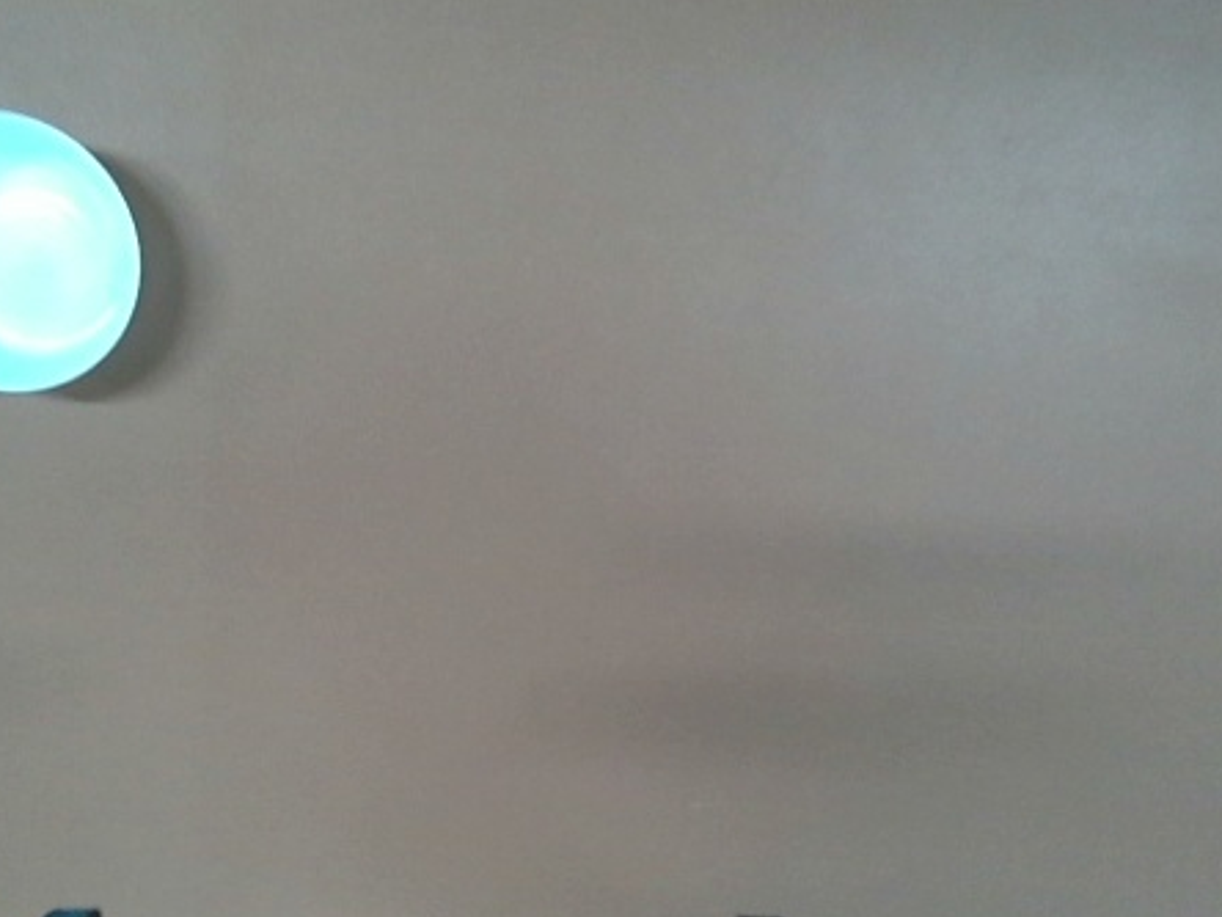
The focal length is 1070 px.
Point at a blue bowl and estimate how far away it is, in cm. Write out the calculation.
Location: (1, 254)
Edges: (1, 111), (1, 392)
Apparent size = 392 - 111 = 281 px
Actual size ~ 12.6 cm
Depth = focal length * actual size / apparent size = 1070 * 12.6 / 281 = 48.0 cm
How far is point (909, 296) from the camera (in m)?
0.545
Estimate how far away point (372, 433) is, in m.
0.543
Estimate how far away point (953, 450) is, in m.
0.567
